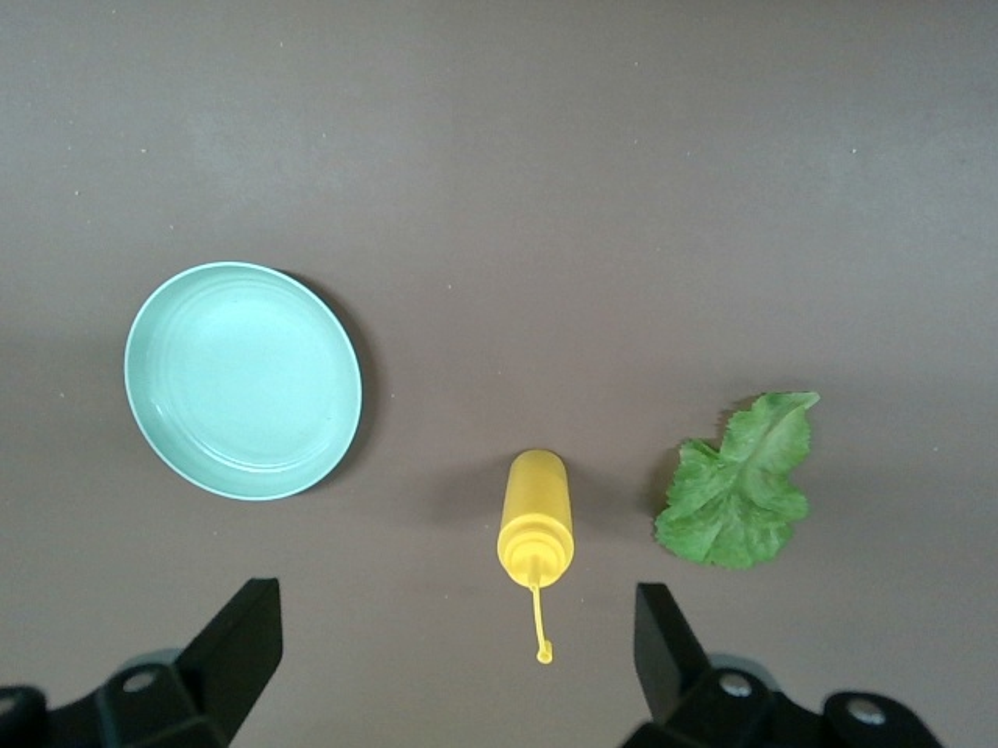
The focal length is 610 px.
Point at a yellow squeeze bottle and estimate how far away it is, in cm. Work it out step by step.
Pixel: (535, 533)
Edges: (499, 557), (571, 557)
Span in the image = 571 − 499 = 72 px
Physical span ≈ 3.8 cm
Depth = focal length × physical span / span in the image = 610 × 3.8 / 72 = 32.2 cm
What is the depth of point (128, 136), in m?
0.48
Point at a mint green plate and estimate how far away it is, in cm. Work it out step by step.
Pixel: (240, 365)
Edges: (243, 264), (243, 499)
Span in the image = 499 − 264 = 235 px
Physical span ≈ 19.6 cm
Depth = focal length × physical span / span in the image = 610 × 19.6 / 235 = 50.9 cm
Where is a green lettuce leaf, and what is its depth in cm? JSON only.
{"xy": [733, 507], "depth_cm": 49.0}
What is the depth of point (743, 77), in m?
0.43
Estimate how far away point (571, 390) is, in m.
0.49
